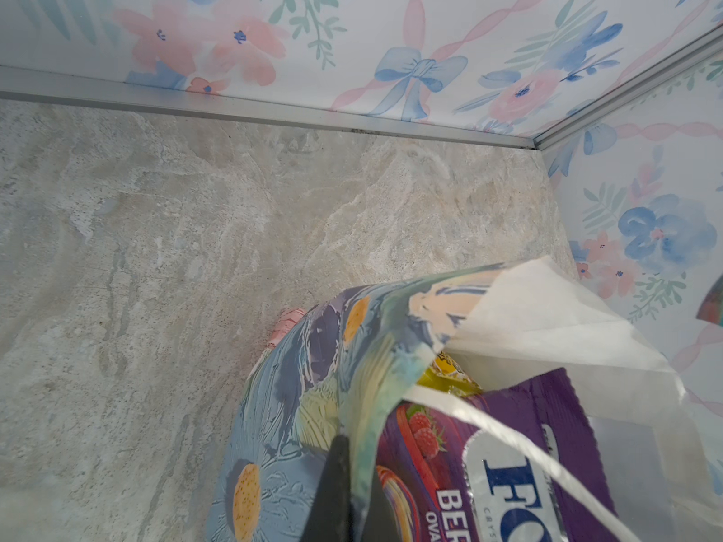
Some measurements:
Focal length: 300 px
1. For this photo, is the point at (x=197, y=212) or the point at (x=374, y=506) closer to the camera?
The point at (x=374, y=506).
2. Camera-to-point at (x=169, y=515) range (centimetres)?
~23.3 centimeters.
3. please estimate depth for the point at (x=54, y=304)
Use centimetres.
~22.3 centimeters.
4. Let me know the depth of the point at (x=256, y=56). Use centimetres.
~32.0 centimeters.
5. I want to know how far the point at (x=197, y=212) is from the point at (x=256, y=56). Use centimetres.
~16.7 centimeters.
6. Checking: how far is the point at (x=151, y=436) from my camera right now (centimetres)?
~23.7 centimeters.
